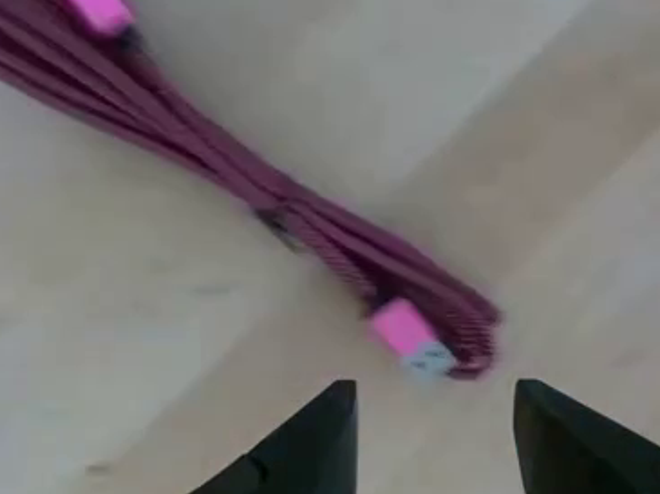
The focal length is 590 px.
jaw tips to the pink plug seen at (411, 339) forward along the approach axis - 2.5 inches
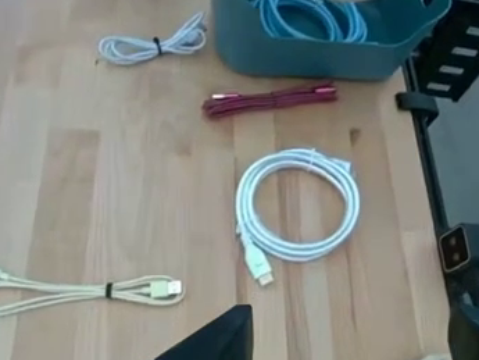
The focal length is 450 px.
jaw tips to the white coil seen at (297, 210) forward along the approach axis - 14.8 inches
